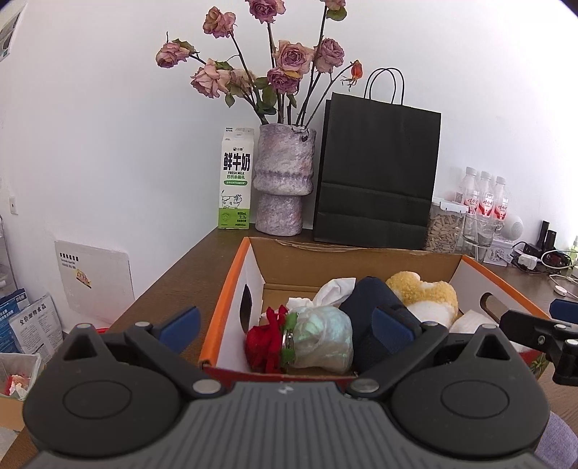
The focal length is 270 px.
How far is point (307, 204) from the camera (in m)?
0.625
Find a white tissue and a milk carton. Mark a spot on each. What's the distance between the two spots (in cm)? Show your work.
White tissue: pixel (336, 290), depth ≈ 27.4 cm
Milk carton: pixel (235, 155), depth ≈ 56.3 cm
Gap across the image ≈ 28.9 cm
Depth gap = 56.3 - 27.4 = 28.9 cm
Straight-line distance = sqrt(gap across the image^2 + depth gap^2) = sqrt(28.9^2 + 28.9^2) = 40.9 cm
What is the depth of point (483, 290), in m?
0.290
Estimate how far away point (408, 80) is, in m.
0.552
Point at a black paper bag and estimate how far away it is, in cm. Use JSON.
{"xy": [378, 163], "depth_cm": 53.2}
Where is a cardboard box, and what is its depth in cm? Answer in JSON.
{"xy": [270, 271], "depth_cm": 35.3}
